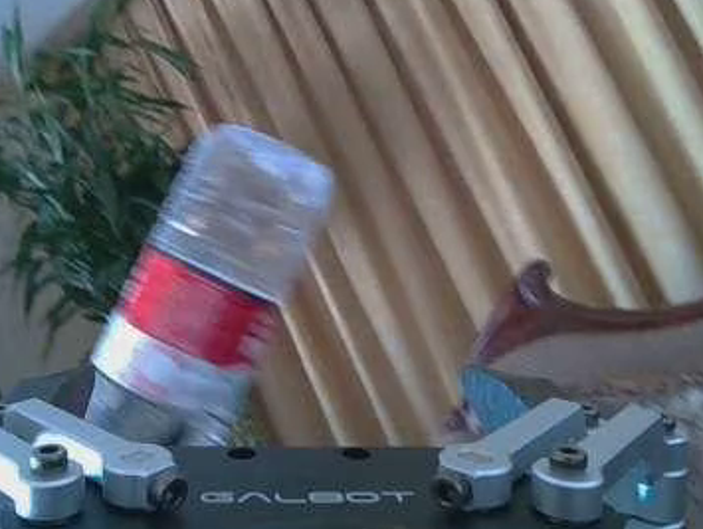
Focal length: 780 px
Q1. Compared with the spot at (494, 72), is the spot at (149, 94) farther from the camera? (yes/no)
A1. Yes.

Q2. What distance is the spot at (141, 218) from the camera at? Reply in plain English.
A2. Roughly 2.04 metres from the viewpoint.

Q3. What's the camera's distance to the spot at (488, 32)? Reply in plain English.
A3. 2.24 metres.

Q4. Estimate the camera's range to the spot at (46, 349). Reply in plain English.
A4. Approximately 2.52 metres.

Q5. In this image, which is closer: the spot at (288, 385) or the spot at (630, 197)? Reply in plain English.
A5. The spot at (630, 197), by the look of it.

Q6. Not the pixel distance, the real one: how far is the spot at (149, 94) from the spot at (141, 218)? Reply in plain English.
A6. It's about 0.95 metres.

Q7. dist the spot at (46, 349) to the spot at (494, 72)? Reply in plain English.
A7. approx 1.67 metres

